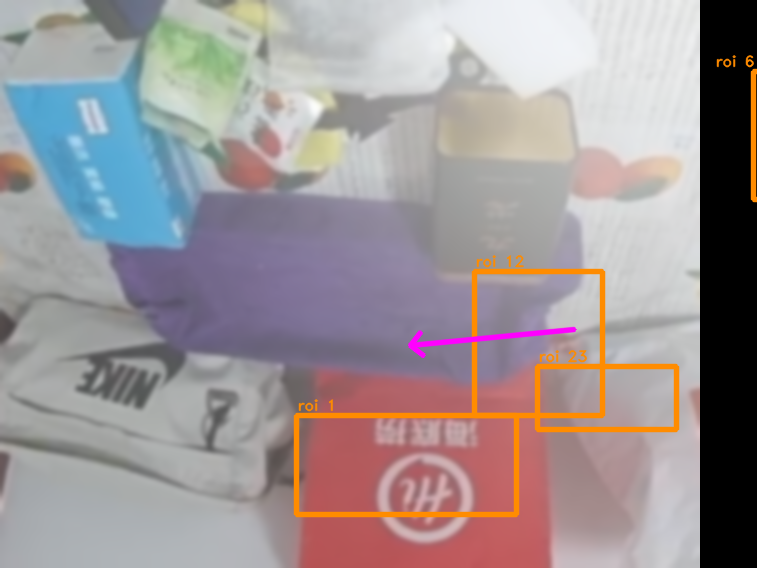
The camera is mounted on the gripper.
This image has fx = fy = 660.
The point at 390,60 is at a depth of 308 millimeters.
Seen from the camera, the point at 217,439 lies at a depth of 649 millimeters.
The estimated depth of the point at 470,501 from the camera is 566 millimeters.
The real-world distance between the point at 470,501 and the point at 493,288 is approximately 197 millimeters.
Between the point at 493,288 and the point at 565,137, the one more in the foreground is the point at 565,137.
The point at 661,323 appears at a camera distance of 573 millimeters.
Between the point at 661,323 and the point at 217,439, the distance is 454 millimeters.
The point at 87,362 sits 645 millimeters from the camera.
